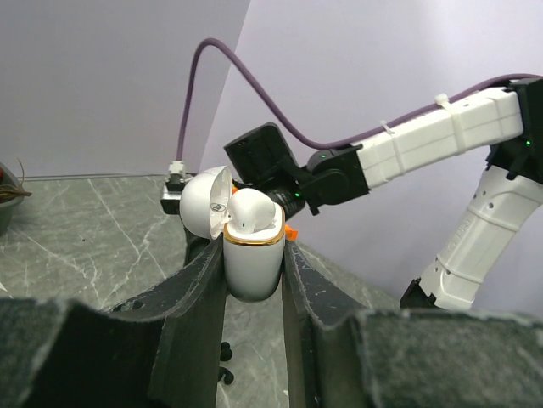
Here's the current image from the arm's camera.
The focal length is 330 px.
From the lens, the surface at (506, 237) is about 41.0 cm away.
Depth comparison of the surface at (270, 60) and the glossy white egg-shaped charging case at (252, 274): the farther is the surface at (270, 60).
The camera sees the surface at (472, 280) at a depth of 43.1 cm.
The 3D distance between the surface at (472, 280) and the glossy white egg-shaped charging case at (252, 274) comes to 42.0 cm.
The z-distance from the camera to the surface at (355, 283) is 75.8 cm.
